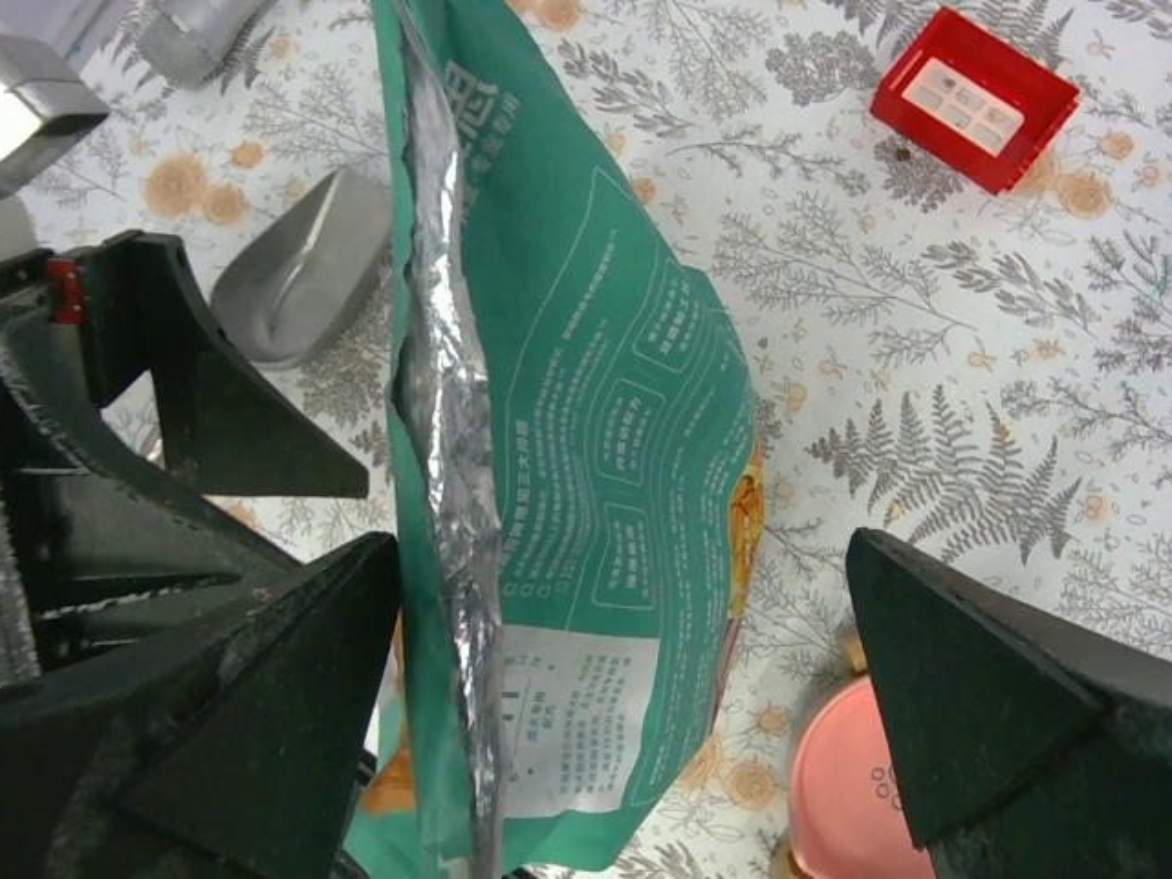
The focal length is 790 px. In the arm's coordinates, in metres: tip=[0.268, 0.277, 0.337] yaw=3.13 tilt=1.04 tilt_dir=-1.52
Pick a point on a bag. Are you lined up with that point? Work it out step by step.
Bag: pixel (563, 328)
Spot straight below the gripper: (662, 558)
Gap right in the picture ~ -0.022 m
Gap up in the picture ~ 0.060 m
Picture right, in the arm's axes = (cos(yaw), sin(yaw)) = (cos(3.13), sin(3.13)) = (-1.000, 0.012)
Picture up, in the arm's axes = (-sin(yaw), cos(yaw)) = (-0.012, -1.000)
Move = gap right * picture right + gap up * picture up = -0.022 * (-1.000, 0.012) + 0.060 * (-0.012, -1.000) = (0.021, -0.060) m
Goal = tip + move = (0.268, 0.277) + (0.021, -0.060) = (0.289, 0.217) m
Length of the move = sqrt(0.021**2 + (-0.060)**2) = 0.064 m
Lined up (within 0.02 m)? 0.064 >= 0.02, so no
